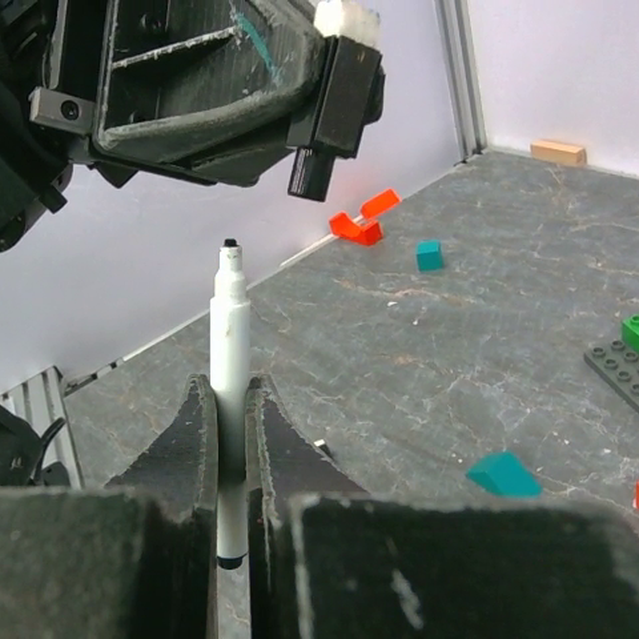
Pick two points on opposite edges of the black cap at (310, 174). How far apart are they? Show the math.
Actual size: about 1.0 cm
Opposite edges: (305, 199), (316, 151)
Size in the image = sqrt((316 - 305)^2 + (199 - 151)^2) = 49 px
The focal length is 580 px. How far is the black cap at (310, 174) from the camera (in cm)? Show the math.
Depth = focal length * actual size / size in the image = 580 * 1.0 / 49 = 11.8 cm
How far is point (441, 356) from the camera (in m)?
0.544
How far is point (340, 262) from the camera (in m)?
0.741
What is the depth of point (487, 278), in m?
0.607
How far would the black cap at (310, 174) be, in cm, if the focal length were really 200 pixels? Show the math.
Depth = focal length * actual size / size in the image = 200 * 1.0 / 49 = 4.1 cm
